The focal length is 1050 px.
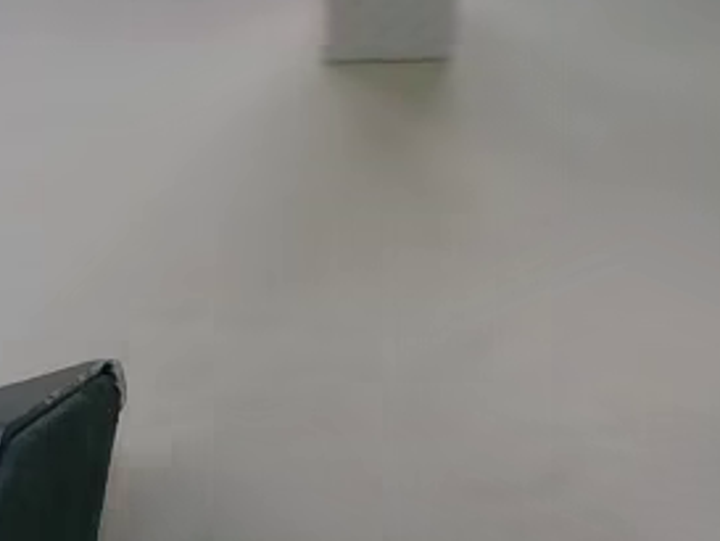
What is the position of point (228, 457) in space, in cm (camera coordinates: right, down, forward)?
(-1.4, 2.0, 10.8)

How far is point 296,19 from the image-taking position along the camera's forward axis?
168 mm

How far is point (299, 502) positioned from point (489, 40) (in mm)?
89

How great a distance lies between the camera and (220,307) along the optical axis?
12.3cm

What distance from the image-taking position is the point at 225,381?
11.5cm

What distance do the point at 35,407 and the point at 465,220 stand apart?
0.227ft

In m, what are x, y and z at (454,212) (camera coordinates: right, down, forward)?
(0.012, -0.007, 0.138)

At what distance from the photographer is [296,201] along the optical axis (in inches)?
5.44

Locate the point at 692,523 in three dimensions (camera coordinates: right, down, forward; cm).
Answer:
(3.4, 2.6, 10.3)

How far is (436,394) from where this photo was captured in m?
0.115

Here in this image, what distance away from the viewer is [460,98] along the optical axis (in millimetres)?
155

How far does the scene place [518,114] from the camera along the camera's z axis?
0.153 meters

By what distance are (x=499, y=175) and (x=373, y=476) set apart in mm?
53

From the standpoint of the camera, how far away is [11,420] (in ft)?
0.259

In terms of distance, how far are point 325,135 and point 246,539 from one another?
66 millimetres

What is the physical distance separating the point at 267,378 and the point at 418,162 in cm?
4.4

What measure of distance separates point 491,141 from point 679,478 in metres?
0.060

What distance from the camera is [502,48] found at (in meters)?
0.164
